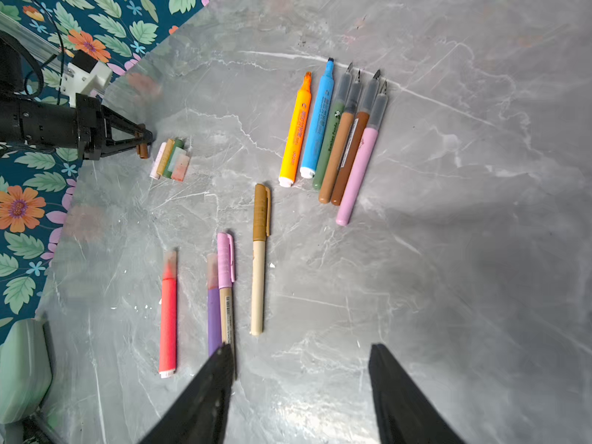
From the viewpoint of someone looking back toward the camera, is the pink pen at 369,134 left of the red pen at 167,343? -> yes
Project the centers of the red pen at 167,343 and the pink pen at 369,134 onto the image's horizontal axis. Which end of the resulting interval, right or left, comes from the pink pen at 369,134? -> right
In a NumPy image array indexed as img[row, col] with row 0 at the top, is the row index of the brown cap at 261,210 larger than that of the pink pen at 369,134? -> yes
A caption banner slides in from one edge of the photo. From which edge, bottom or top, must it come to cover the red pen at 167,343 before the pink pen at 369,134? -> bottom
